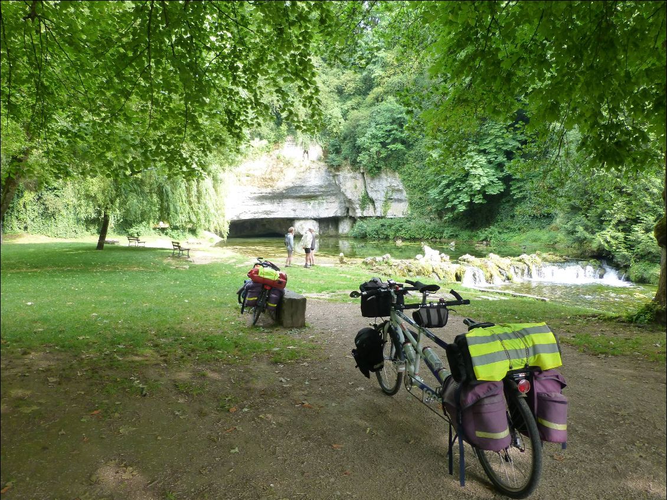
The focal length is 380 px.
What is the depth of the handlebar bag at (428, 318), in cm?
292.8
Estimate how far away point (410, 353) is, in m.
3.137
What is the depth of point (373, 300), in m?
3.422
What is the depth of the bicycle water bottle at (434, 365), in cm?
277.0
